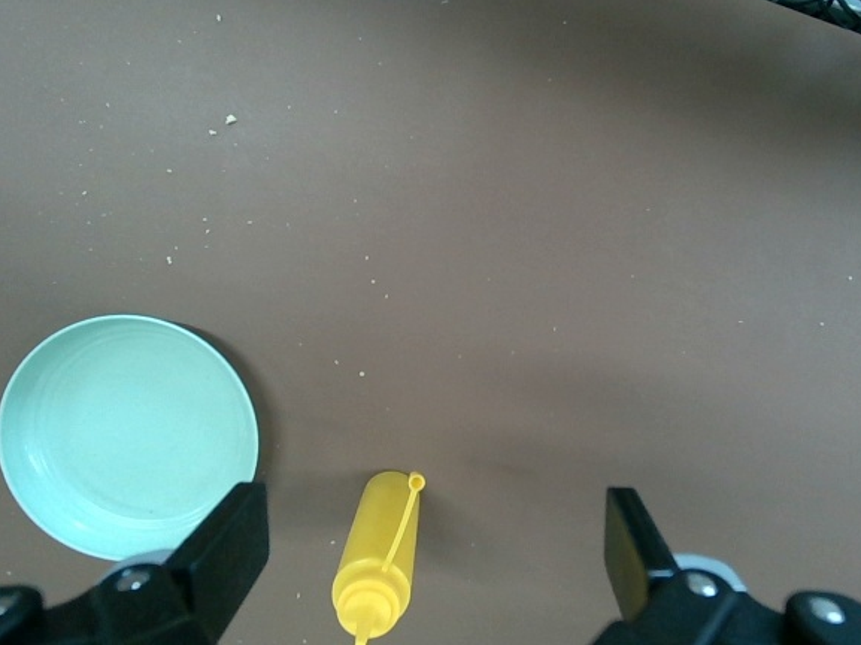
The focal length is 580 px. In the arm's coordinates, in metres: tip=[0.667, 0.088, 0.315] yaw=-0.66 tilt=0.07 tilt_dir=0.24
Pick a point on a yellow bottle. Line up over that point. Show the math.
Yellow bottle: pixel (375, 574)
Where the gripper would land: (445, 339)
Offset right in the image ≈ -0.044 m
Offset up in the image ≈ -0.120 m
Image right, in the arm's axes = (cos(yaw), sin(yaw)) = (cos(-0.66), sin(-0.66)) = (0.790, -0.613)
Image up, in the arm's axes = (-sin(yaw), cos(yaw)) = (0.613, 0.790)
Move = offset right · image right + offset up · image up = -0.044 · (0.790, -0.613) + (-0.120) · (0.613, 0.790) = (-0.108, -0.068) m
Goal = tip + move = (0.667, 0.088) + (-0.108, -0.068) = (0.559, 0.020) m
Distance to move = √((-0.108)² + (-0.068)²) = 0.128 m
Lined up before the move (within 0.02 m)? 0.128 ≥ 0.02, so no
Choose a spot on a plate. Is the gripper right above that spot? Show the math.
Plate: pixel (129, 427)
Where the gripper would land: (445, 339)
Offset right in the image ≈ -0.259 m
Offset up in the image ≈ -0.067 m
Image right, in the arm's axes = (cos(yaw), sin(yaw)) = (cos(-0.66), sin(-0.66)) = (0.790, -0.613)
Image up, in the arm's axes = (-sin(yaw), cos(yaw)) = (0.613, 0.790)
Move = offset right · image right + offset up · image up = -0.259 · (0.790, -0.613) + (-0.067) · (0.613, 0.790) = (-0.246, 0.106) m
Goal = tip + move = (0.667, 0.088) + (-0.246, 0.106) = (0.421, 0.194) m
Distance to move = √((-0.246)² + 0.106²) = 0.268 m
Lined up (within 0.02 m)? 0.268 ≥ 0.02, so no
